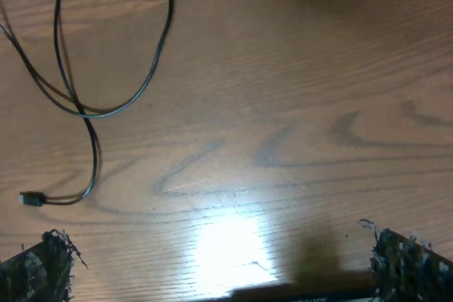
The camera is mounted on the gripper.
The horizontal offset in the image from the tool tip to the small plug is 254mm left.
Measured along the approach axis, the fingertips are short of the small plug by 281mm.
